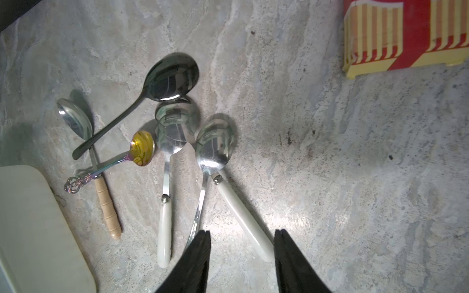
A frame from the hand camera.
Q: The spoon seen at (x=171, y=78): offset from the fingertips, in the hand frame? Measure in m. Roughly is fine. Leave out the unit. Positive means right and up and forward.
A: -0.06, 0.07, 0.10
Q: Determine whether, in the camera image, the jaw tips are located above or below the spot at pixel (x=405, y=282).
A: above
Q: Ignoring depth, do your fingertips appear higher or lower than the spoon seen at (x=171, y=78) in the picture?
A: lower
